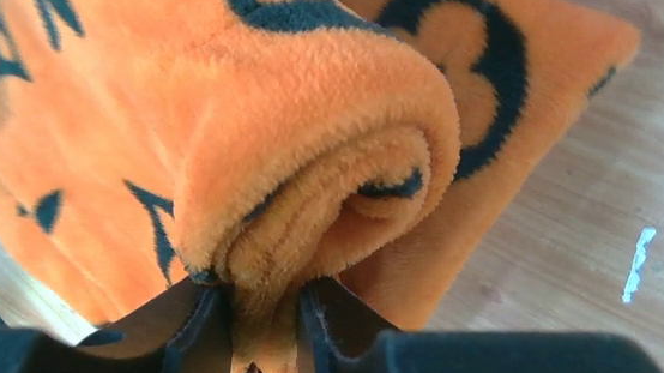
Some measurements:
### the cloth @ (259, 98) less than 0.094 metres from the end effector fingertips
Yes

